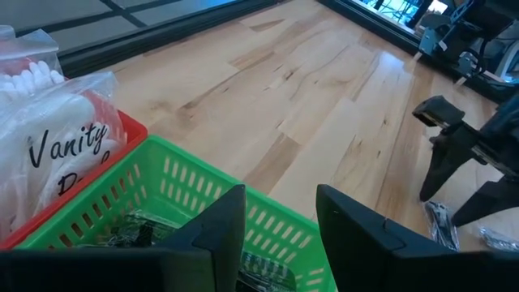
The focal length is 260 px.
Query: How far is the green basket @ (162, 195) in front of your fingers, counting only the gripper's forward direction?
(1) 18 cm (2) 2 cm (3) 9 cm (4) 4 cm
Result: 3
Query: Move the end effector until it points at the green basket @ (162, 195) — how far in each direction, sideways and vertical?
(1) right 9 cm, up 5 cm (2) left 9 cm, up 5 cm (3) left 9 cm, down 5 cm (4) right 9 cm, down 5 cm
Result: 3
